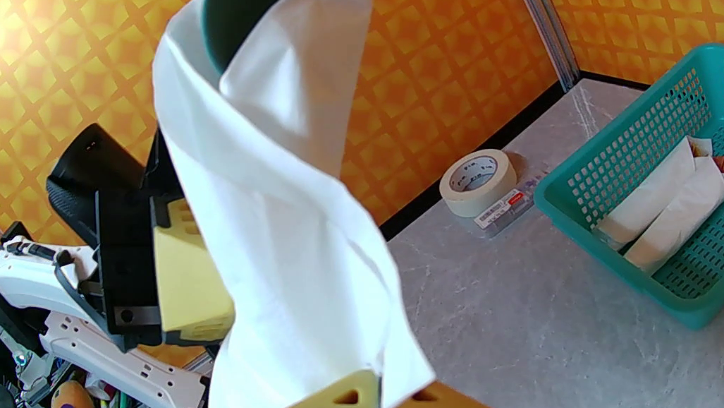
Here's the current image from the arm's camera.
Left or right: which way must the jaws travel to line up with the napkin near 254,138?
left
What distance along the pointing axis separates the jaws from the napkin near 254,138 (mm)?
25 mm
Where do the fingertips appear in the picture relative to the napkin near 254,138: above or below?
below
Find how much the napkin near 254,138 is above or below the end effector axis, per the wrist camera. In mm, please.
up 42 mm
